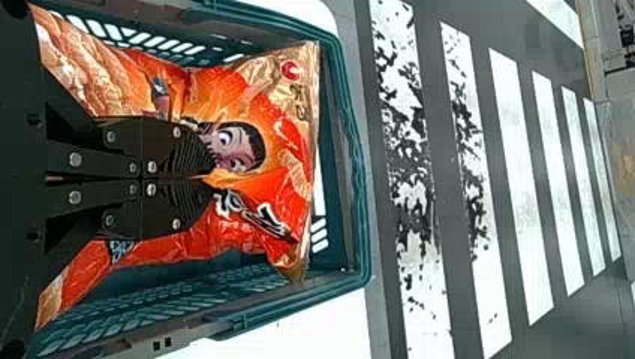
the spot at [629, 234] observed depth: 4.83m
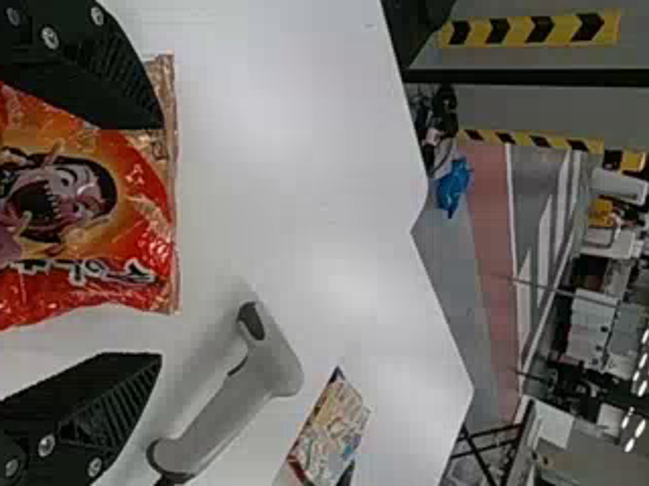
the red snack bag @ [74, 217] observed depth: 0.23m
